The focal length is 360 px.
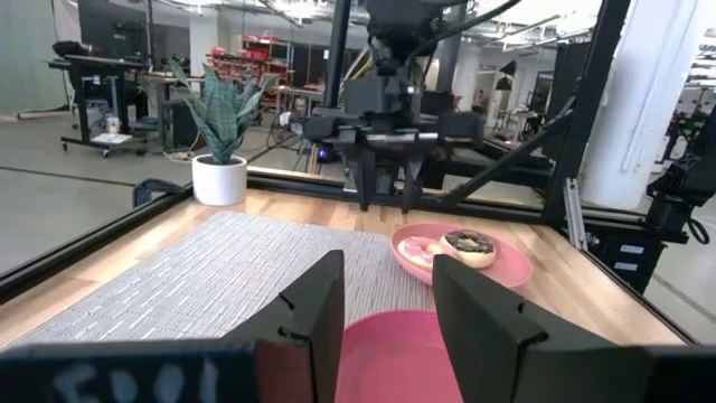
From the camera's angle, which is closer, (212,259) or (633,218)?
(212,259)

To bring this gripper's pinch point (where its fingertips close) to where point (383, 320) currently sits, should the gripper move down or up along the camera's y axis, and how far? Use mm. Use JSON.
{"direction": "down", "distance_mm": 97}

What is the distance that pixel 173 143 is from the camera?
373.4 cm

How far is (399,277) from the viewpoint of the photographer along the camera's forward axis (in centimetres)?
49.1

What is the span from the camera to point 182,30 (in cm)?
432.0

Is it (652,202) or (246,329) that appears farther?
(652,202)

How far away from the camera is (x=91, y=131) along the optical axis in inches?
143.88

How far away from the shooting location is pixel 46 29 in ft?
12.964

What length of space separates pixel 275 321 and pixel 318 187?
2.354 ft

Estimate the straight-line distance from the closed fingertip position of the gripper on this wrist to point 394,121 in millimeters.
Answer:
276

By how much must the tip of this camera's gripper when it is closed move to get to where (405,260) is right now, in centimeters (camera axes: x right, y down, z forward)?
(5.0, 5.5, 37.8)

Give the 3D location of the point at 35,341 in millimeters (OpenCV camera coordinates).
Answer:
(-283, 119, 311)

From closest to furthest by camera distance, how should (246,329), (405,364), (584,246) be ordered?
(246,329) < (405,364) < (584,246)

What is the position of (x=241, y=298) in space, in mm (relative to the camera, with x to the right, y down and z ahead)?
(-134, 104, 402)

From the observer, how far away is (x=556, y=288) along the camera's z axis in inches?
20.27

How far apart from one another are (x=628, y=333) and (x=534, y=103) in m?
4.210

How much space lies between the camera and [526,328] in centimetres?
6.5

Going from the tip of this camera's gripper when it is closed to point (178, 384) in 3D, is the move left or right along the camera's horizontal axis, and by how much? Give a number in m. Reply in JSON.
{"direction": "left", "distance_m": 0.029}

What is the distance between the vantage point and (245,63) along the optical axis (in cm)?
418.4

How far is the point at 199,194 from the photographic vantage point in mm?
664

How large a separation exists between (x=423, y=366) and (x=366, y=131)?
0.234 meters

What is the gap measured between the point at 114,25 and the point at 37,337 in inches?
173.28

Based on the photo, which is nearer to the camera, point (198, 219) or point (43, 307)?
point (43, 307)

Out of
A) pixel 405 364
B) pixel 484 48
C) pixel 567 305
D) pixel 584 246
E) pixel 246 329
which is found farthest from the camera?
pixel 484 48

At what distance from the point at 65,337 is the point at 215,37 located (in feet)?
15.796

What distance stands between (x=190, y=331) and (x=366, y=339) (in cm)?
17.0

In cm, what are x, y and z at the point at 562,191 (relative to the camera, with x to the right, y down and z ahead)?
(41.1, -2.7, 73.6)
